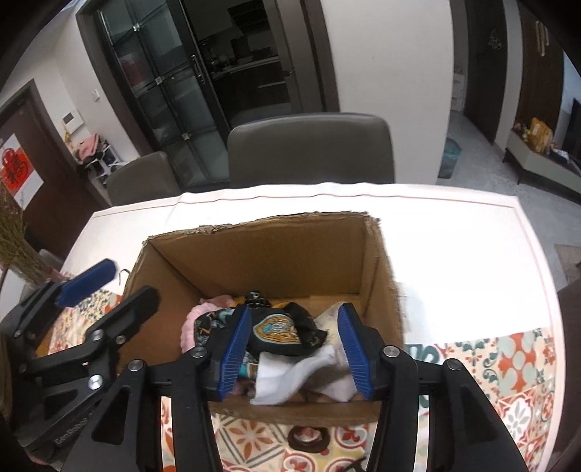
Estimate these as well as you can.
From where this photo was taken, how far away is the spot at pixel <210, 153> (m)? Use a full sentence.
The spot at pixel <210, 153> appears at a camera distance of 1.522 meters.

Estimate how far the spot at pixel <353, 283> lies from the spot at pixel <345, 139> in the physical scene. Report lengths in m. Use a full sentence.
Going straight from the spot at pixel <345, 139> to the spot at pixel <353, 283> covers 0.297 meters.

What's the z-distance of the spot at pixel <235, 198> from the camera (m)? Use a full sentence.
The spot at pixel <235, 198> has a depth from the camera of 0.456 meters.

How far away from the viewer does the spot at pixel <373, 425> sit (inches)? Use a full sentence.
Measured from the camera, the spot at pixel <373, 425> is 7.2 inches away.

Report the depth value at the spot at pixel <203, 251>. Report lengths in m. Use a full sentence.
Relative to the camera, the spot at pixel <203, 251> sits at a depth of 0.218 meters.

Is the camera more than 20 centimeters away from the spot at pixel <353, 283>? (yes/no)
yes

